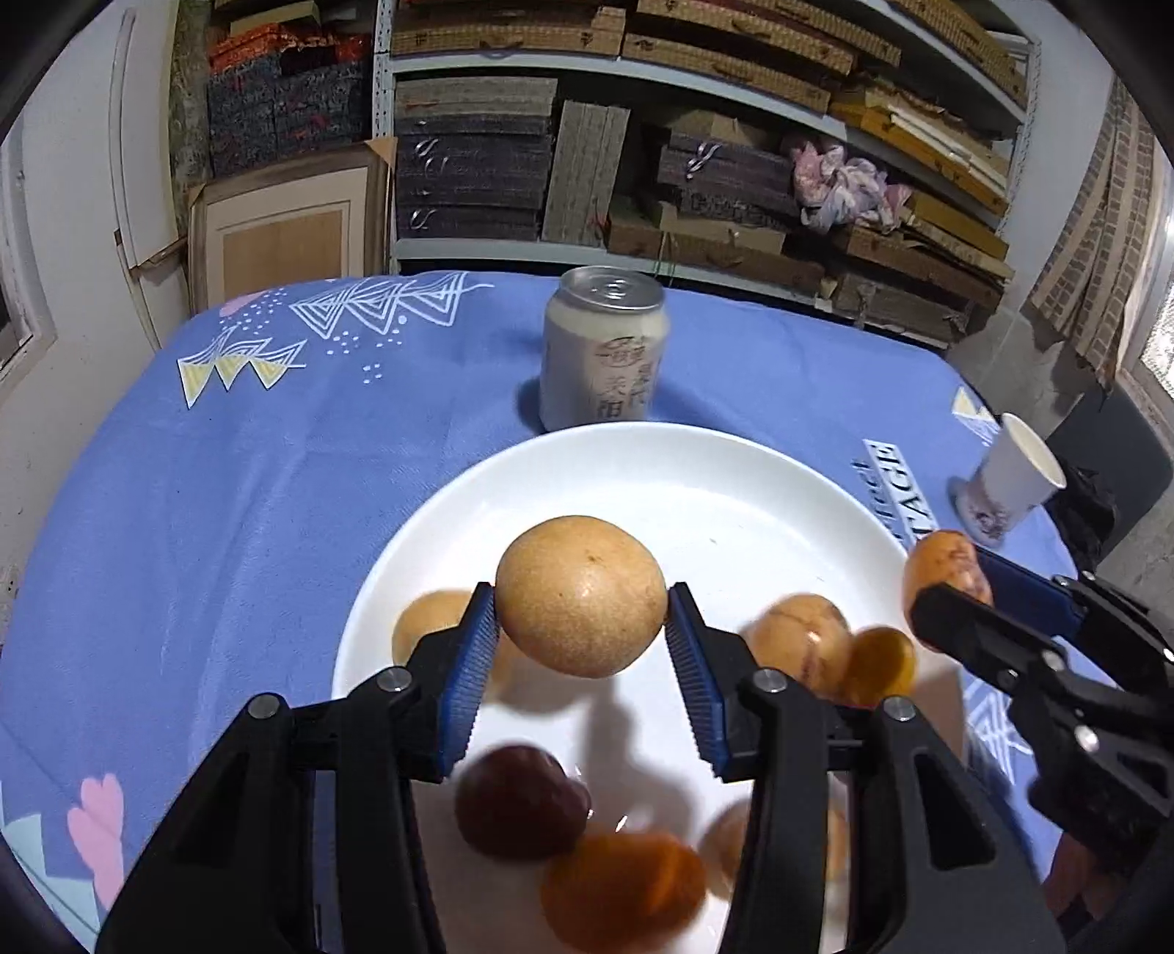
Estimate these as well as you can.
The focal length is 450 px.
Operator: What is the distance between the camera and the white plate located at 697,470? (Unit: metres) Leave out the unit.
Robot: 0.221
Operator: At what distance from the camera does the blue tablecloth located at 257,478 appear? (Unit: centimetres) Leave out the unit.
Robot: 20.9
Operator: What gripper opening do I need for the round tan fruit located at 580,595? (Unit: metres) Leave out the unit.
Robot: 0.043
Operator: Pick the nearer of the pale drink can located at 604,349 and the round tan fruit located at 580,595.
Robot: round tan fruit
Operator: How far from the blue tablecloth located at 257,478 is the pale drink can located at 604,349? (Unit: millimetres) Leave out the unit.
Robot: 203
